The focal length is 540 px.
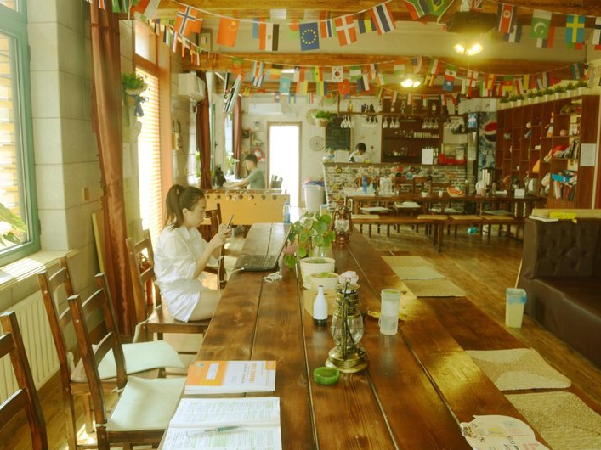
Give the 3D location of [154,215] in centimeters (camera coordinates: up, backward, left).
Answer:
(12, -649, 175)

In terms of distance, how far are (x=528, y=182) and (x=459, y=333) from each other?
7.22 meters

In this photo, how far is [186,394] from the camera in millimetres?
1699

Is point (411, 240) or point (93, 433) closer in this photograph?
point (93, 433)

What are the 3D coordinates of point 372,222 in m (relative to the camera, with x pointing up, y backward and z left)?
(0.03, -8.16, -1.10)

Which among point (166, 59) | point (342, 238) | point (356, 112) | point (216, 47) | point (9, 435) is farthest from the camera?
point (356, 112)

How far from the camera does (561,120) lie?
9.23 m

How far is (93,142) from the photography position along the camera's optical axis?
13.7 ft

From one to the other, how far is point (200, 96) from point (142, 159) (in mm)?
1922

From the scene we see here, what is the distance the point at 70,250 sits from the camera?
12.3 ft

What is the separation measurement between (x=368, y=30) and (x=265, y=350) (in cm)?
416

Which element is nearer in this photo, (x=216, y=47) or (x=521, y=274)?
(x=521, y=274)

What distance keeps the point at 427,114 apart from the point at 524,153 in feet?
11.1

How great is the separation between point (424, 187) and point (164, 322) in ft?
28.1

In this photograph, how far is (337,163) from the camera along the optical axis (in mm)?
11667

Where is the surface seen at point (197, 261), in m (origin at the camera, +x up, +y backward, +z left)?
(-0.23, -3.46, 0.66)

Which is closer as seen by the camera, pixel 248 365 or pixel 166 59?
pixel 248 365

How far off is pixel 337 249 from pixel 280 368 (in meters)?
2.36

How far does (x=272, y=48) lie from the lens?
514 cm

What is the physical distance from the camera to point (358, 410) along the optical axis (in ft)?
5.17

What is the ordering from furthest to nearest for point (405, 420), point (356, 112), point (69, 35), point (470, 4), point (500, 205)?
point (356, 112) > point (500, 205) > point (470, 4) > point (69, 35) > point (405, 420)

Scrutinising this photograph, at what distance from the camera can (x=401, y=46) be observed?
822cm

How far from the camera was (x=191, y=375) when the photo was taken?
5.86ft
